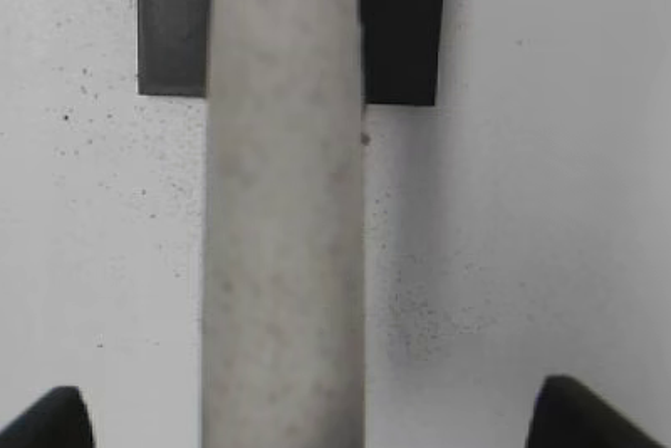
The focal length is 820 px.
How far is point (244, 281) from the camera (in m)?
0.084
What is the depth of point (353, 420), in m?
0.089
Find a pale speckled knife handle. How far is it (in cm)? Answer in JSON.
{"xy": [280, 336], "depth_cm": 8.4}
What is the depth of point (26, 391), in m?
0.240
